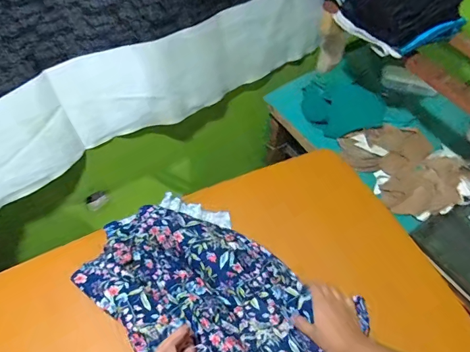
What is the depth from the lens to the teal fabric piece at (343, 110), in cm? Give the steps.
Edge pixels: (301, 110), (386, 110)
True size across the view ≈ 21.7 cm
Size in pixels = 386 - 301 = 85 px
Focal length ≈ 390 px
Depth = focal length · true size / size in pixels = 390 · 21.7 / 85 = 99.6 cm
